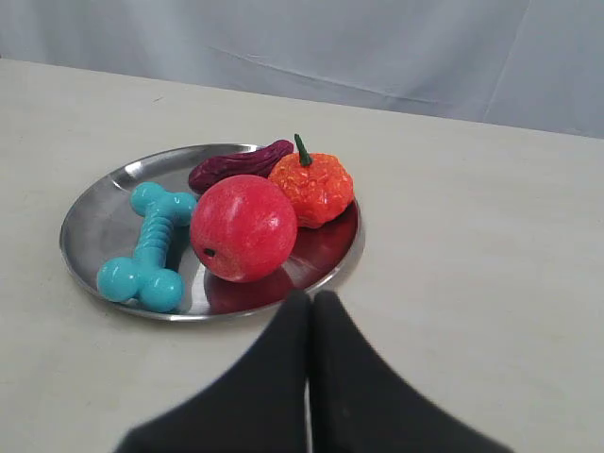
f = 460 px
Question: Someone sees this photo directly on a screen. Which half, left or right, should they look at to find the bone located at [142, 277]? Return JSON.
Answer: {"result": "left"}

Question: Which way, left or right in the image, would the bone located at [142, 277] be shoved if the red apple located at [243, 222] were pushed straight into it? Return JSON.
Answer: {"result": "left"}

